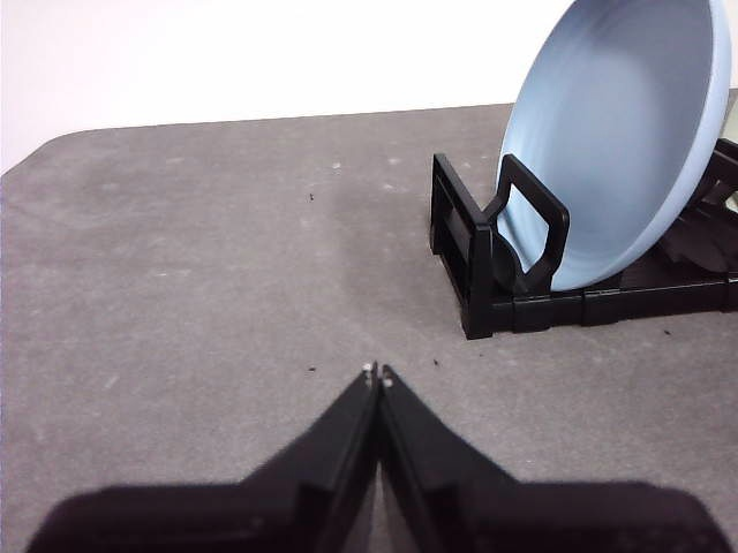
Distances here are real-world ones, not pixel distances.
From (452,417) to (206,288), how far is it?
20.4 cm

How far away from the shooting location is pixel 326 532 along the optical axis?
71 millimetres

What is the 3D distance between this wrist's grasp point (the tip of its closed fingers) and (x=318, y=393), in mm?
165

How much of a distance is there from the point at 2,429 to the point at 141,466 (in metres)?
0.086

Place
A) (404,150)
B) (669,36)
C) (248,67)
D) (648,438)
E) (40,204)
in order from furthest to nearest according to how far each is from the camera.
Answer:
(248,67) > (404,150) > (40,204) > (669,36) > (648,438)

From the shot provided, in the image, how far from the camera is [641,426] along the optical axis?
0.263 metres

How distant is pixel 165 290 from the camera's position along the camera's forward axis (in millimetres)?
377

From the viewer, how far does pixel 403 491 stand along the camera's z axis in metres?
0.089

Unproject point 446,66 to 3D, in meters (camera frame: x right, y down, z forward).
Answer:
(0.094, -0.288, 0.716)

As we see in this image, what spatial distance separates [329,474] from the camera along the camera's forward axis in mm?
81

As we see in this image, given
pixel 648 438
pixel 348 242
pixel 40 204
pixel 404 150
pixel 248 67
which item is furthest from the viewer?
pixel 248 67

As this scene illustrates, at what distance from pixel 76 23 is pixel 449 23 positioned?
0.465 metres

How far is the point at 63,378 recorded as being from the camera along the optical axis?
305 millimetres

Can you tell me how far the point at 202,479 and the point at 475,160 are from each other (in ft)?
1.436

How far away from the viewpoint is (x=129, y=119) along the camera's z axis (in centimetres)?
70.9

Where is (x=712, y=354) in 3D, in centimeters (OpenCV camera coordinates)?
(19.3, 4.5, 30.4)

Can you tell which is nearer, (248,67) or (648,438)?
(648,438)

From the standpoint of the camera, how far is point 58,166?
0.593 m

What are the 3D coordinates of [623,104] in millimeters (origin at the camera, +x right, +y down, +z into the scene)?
(152, -107, 326)

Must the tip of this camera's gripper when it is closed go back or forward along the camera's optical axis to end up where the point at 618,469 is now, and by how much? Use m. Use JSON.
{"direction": "forward", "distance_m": 0.111}

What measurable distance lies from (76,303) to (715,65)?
1.315 feet

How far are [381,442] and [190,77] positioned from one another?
69.3 cm

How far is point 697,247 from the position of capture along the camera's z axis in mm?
365

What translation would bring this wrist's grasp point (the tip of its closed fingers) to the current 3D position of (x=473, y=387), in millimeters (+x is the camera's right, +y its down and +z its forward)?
(53, 34, 157)

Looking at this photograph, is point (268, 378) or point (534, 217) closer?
point (268, 378)

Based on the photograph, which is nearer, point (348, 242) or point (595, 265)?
point (595, 265)

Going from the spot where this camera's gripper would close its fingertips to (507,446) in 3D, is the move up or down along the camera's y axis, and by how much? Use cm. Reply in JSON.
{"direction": "down", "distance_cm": 5.6}
